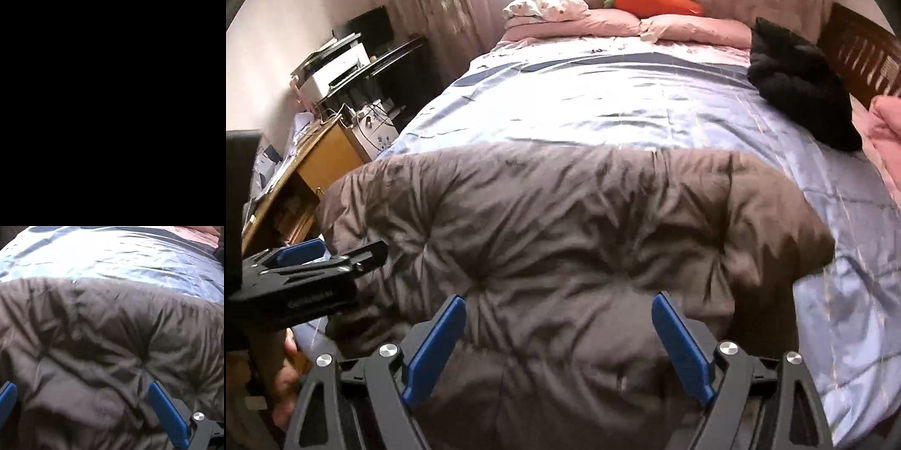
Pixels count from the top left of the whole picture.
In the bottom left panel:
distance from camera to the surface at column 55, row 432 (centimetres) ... 10.2
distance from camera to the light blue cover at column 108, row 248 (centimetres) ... 49.7
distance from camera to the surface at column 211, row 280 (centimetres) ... 49.9
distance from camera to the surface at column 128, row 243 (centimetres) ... 54.5
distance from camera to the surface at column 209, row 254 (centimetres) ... 66.2
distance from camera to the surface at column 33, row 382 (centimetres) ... 12.0
